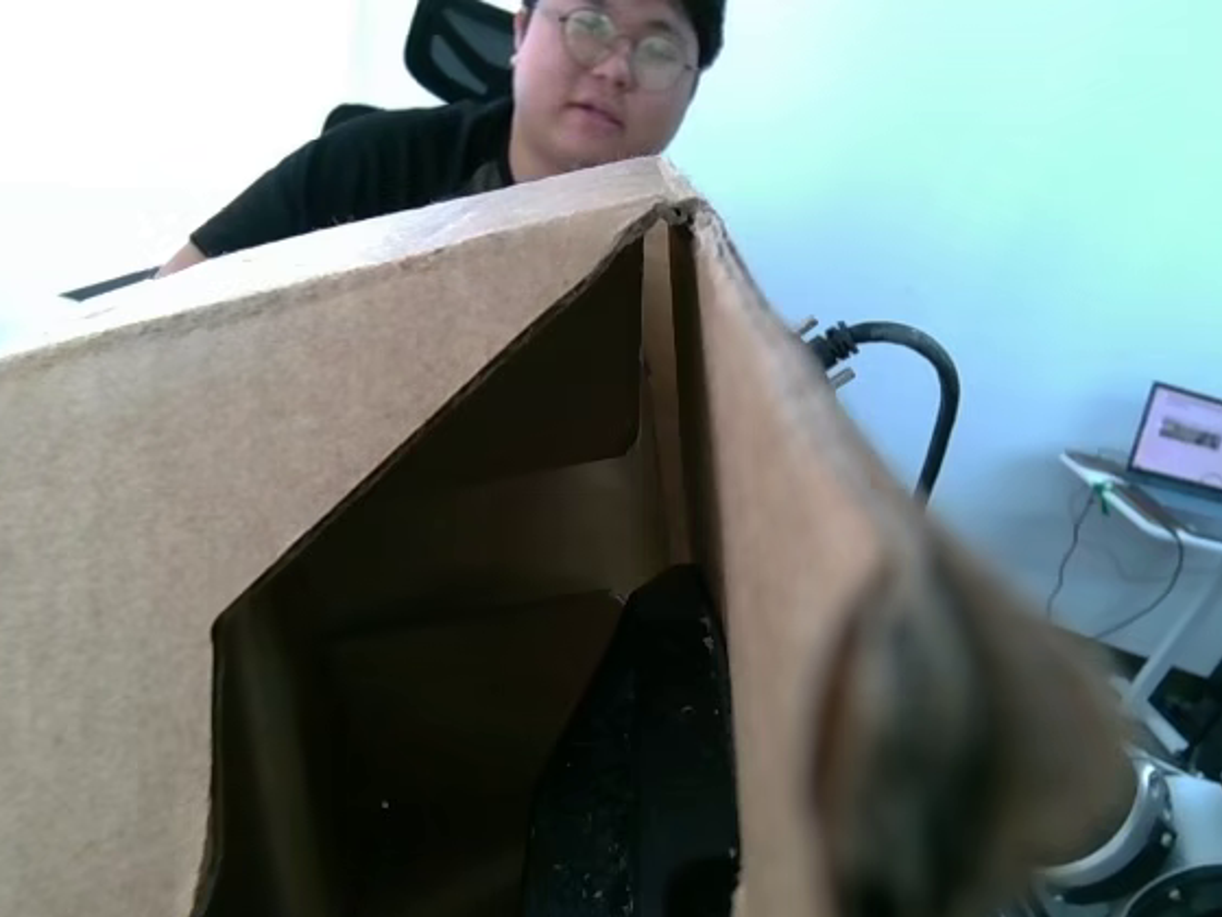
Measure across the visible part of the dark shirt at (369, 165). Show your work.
Physical size ≈ 31.1 cm
Edges: (234, 198), (510, 132)
Size in the image = √((510 - 234)² + (198 - 132)²) = 284 px
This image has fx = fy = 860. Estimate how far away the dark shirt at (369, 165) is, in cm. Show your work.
Distance = focal length · physical size / size in the image = 860 · 31.1 / 284 = 94.2 cm
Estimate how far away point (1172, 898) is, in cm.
32.2
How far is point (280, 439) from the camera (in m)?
0.055
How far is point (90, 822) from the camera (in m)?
0.057
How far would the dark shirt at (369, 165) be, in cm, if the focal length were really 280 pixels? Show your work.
Distance = focal length · physical size / size in the image = 280 · 31.1 / 284 = 30.7 cm
